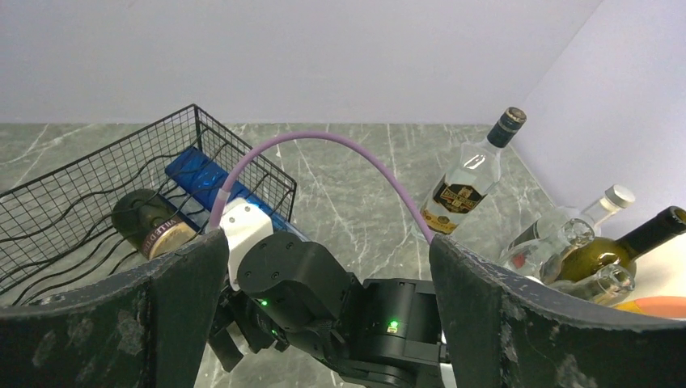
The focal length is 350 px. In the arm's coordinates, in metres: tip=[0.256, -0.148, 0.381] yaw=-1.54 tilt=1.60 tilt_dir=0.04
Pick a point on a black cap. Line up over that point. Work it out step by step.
Black cap: at (513, 119)
Where the gripper would land: below the picture
Offset right in the picture ~ 0.253 m
Offset up in the picture ~ 0.286 m
Picture right, in the arm's axes = (cos(yaw), sin(yaw)) = (cos(-1.54), sin(-1.54)) = (0.031, -1.000)
Picture up, in the arm's axes = (-sin(yaw), cos(yaw)) = (1.000, 0.031)
Move = offset right * picture right + offset up * picture up = 0.253 * (0.031, -1.000) + 0.286 * (1.000, 0.031) = (0.294, -0.244) m
New position = tip + move = (0.256, -0.148) + (0.294, -0.244) = (0.550, -0.392) m
Distance to move = sqrt(0.294**2 + (-0.244)**2) = 0.382 m
Lined up before moving (within 0.02 m)? 0.382 >= 0.02, so no
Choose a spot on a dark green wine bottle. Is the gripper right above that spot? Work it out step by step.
Dark green wine bottle: at (146, 221)
Where the gripper would land: below the picture
Offset right in the picture ~ -0.179 m
Offset up in the picture ~ 0.182 m
Picture right, in the arm's axes = (cos(yaw), sin(yaw)) = (cos(-1.54), sin(-1.54)) = (0.031, -1.000)
Picture up, in the arm's axes = (-sin(yaw), cos(yaw)) = (1.000, 0.031)
Move = offset right * picture right + offset up * picture up = -0.179 * (0.031, -1.000) + 0.182 * (1.000, 0.031) = (0.176, 0.185) m
New position = tip + move = (0.256, -0.148) + (0.176, 0.185) = (0.432, 0.037) m
Distance to move = sqrt(0.176**2 + 0.185**2) = 0.255 m
Lined up (within 0.02 m)? 0.255 >= 0.02, so no
